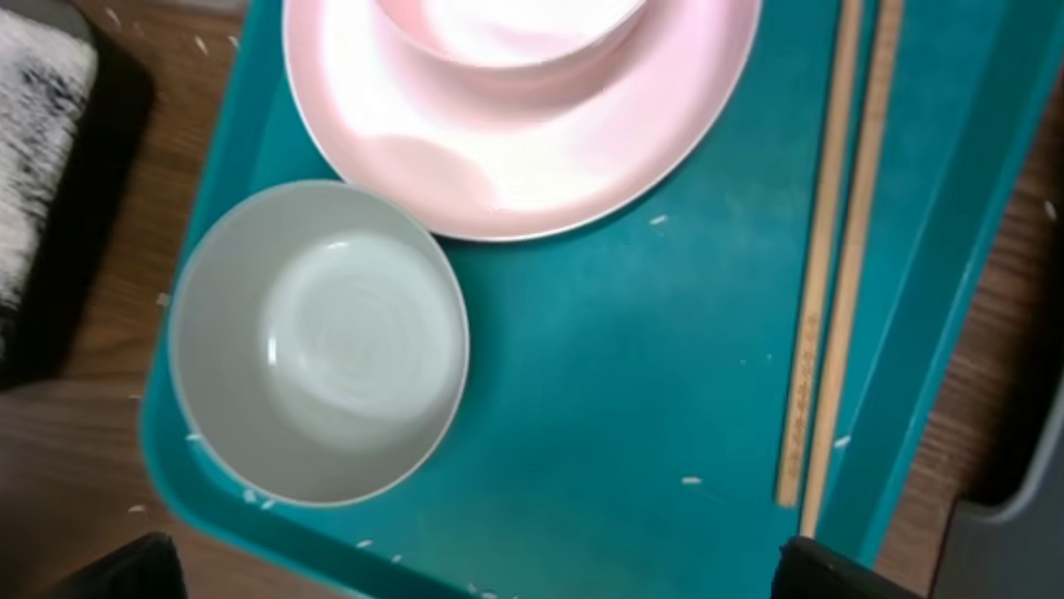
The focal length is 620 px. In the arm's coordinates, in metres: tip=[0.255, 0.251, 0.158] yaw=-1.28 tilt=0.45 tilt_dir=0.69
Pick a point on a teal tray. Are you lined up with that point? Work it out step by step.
Teal tray: pixel (630, 314)
Going straight down, the gripper lands at: (549, 420)
Offset right in the picture: about 0.032 m
Offset up in the picture: about 0.044 m
Picture right, in the arm's axes = (cos(yaw), sin(yaw)) = (cos(-1.28), sin(-1.28)) = (0.287, -0.958)
Picture up, in the arm's axes = (-sin(yaw), cos(yaw)) = (0.958, 0.287)
Move = offset right * picture right + offset up * picture up = 0.032 * (0.287, -0.958) + 0.044 * (0.958, 0.287) = (0.051, -0.018) m
Target = tip + move = (0.255, 0.251) + (0.051, -0.018) = (0.306, 0.233) m
Length of the move = sqrt(0.051^2 + (-0.018)^2) = 0.054 m
Lined up (within 0.02 m)? 0.054 >= 0.02, so no
